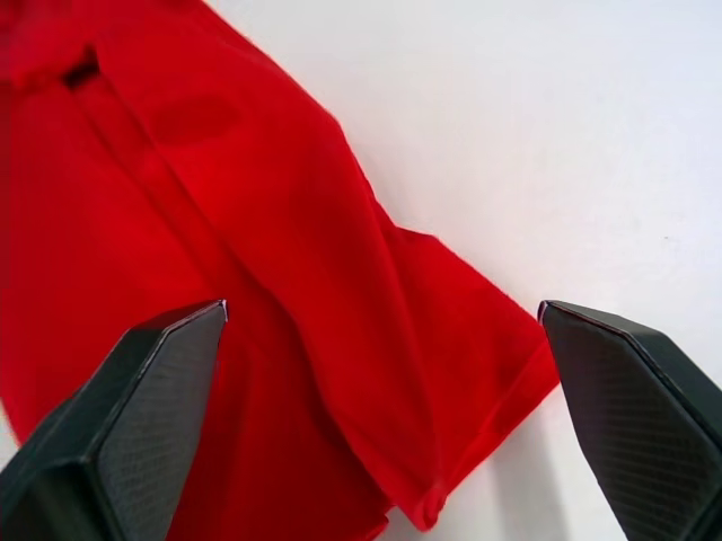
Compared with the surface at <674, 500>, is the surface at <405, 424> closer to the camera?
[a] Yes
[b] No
[b] No
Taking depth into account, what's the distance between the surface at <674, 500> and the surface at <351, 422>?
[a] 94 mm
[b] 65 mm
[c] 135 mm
[b] 65 mm
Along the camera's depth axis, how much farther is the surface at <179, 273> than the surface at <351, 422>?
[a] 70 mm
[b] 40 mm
[b] 40 mm
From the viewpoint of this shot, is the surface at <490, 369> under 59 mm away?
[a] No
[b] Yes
[a] No
